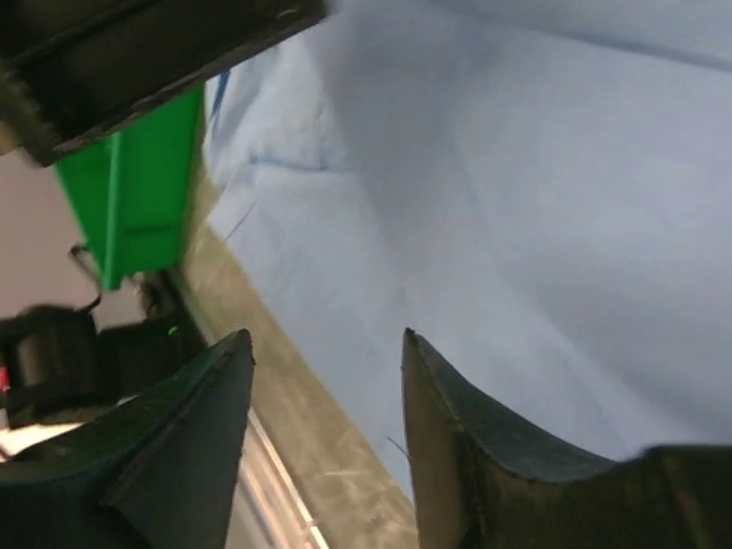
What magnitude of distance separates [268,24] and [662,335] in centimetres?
14.3

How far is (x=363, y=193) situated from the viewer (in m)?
0.293

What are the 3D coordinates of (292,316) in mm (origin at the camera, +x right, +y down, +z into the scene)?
(-45, 26, 361)

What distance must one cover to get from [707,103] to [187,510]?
0.497 ft

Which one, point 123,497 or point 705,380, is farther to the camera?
point 705,380

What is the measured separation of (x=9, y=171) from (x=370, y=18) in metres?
0.533

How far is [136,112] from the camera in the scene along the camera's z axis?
0.499 feet

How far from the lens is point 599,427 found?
0.669 feet

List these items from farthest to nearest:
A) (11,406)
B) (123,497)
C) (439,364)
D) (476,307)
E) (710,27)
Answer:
(11,406) > (476,307) > (710,27) > (439,364) > (123,497)

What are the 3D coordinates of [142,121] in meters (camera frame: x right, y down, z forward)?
(-0.159, -0.109, 0.411)

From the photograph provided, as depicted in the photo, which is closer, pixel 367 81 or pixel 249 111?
pixel 367 81

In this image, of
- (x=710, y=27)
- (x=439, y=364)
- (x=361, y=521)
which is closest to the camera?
(x=439, y=364)

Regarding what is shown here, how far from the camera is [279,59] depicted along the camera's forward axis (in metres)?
0.327

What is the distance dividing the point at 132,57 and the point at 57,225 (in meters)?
0.635

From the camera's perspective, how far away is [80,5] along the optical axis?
0.142 meters

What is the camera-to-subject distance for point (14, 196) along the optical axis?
2.128 ft

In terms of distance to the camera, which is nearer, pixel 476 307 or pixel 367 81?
pixel 476 307

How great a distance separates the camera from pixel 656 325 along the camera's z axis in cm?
17.6

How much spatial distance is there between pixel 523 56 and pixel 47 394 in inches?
14.86

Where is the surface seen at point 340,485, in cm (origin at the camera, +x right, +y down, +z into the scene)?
(-1.5, 12.3, 34.3)

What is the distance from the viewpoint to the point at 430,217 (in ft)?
0.842

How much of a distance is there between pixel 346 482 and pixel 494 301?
6.42 inches

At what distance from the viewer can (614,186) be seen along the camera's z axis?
17.2 centimetres
